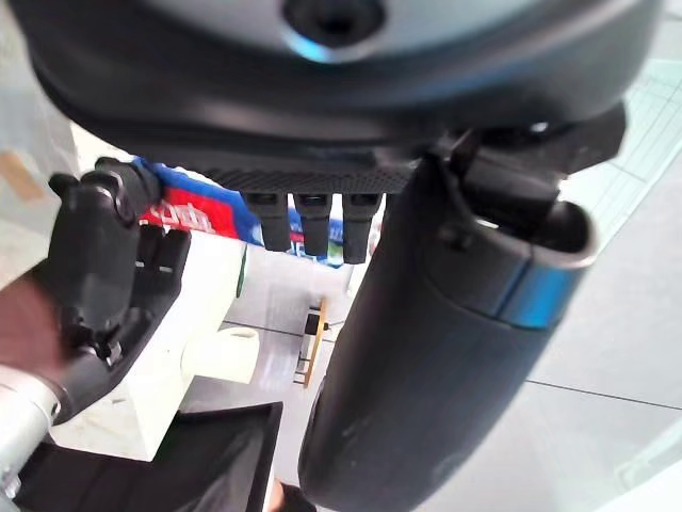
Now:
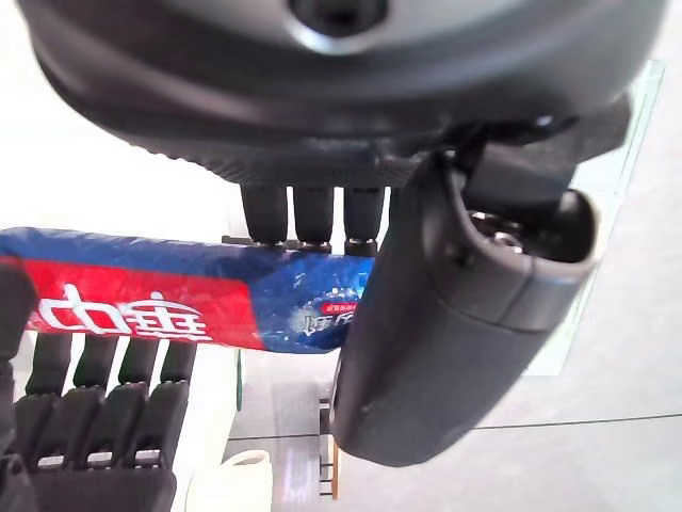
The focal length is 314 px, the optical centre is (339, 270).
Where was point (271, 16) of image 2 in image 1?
moved
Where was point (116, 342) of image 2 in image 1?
hidden
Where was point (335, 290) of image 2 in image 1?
hidden
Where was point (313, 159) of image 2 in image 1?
on the gripper
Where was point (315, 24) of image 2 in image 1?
moved
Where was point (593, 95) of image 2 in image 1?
on the gripper
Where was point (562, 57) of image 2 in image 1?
on the gripper
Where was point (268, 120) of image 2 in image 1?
on the gripper
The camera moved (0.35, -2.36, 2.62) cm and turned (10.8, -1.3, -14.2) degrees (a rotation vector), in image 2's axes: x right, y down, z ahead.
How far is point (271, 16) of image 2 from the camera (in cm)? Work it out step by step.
In image 1: it moved, so can't triangulate
Depth ≈ 3.9 cm
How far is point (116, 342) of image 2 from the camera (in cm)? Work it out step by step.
In image 1: hidden, so can't triangulate
Depth ≈ 78.3 cm
